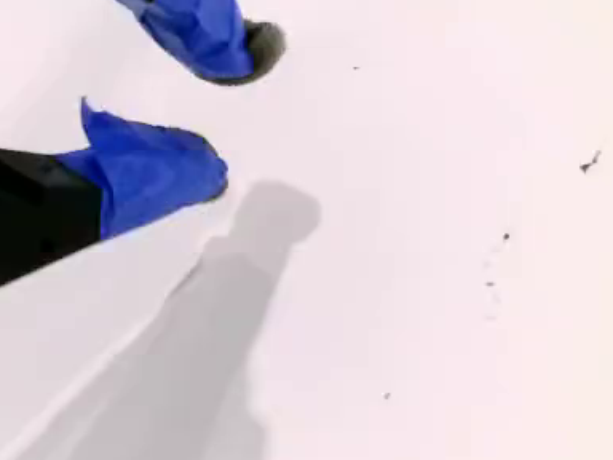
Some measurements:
- Estimate the distance that separates the spot at pixel (586, 348) and the spot at pixel (447, 341). Use metres. Number only.
= 0.022
- What's the camera's distance to the spot at pixel (184, 277) in metres? Number only.
= 0.143
- Is the spot at pixel (284, 374) in excess of 0.27m from the lens?
= no
- Which has the larger distance to the camera, the spot at pixel (484, 448) or the spot at pixel (375, 270)?
= spot at pixel (375, 270)
